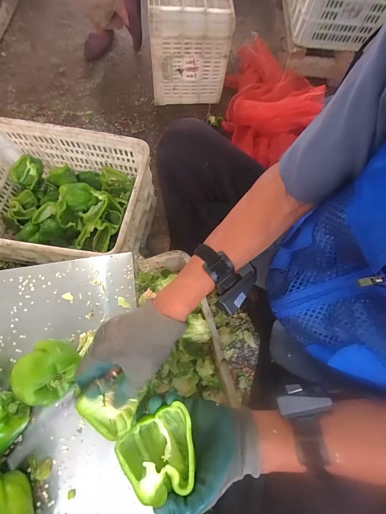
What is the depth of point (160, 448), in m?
0.319
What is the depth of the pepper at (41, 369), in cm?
40.1
